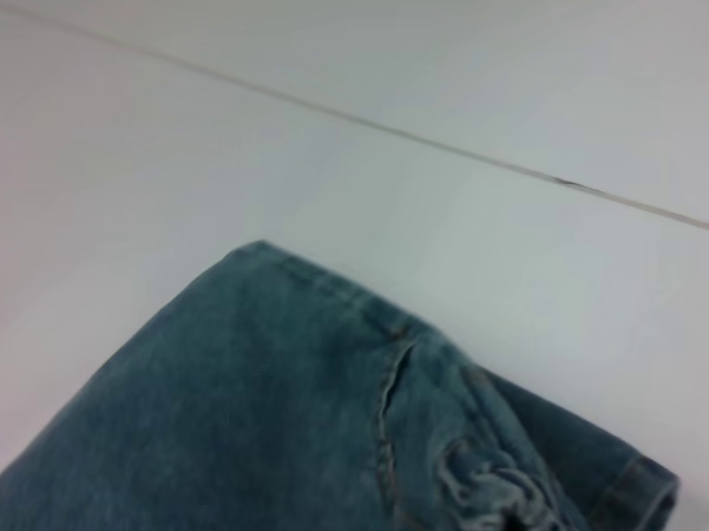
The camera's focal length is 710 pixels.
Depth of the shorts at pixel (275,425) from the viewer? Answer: around 31.9 cm
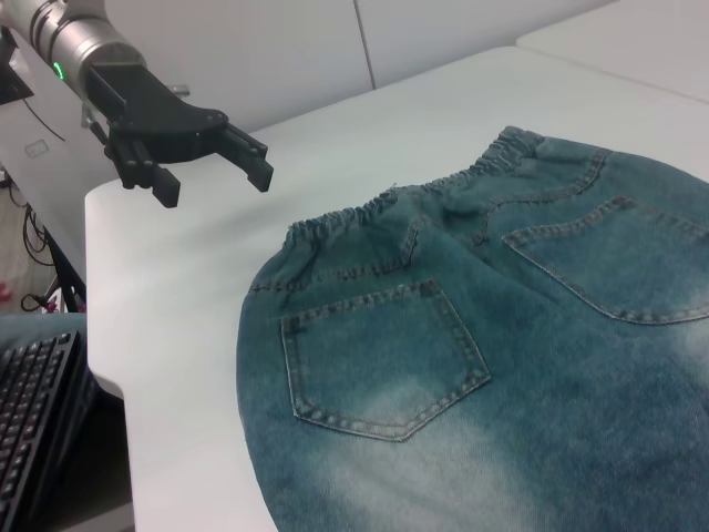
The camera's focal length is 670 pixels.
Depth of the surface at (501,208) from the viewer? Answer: around 53.2 cm
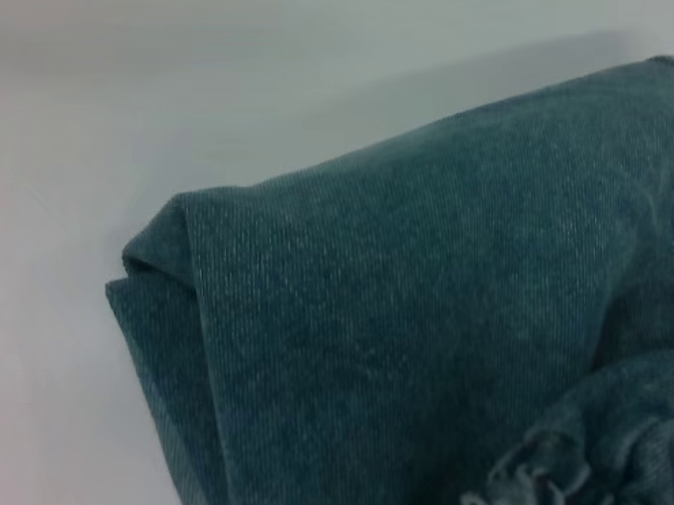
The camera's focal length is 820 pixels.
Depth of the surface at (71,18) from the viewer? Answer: around 23.4 cm
